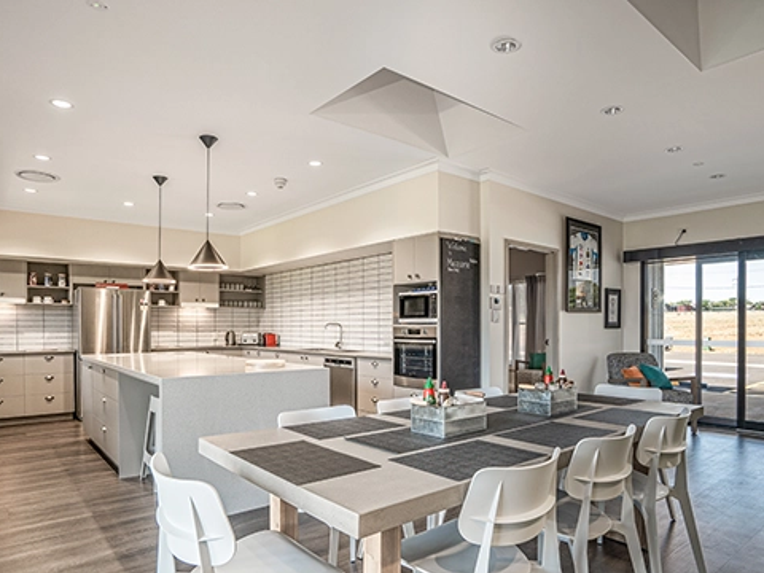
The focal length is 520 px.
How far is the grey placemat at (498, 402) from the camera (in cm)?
322.9
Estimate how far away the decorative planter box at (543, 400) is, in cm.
284.2
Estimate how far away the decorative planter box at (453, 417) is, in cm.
226.6
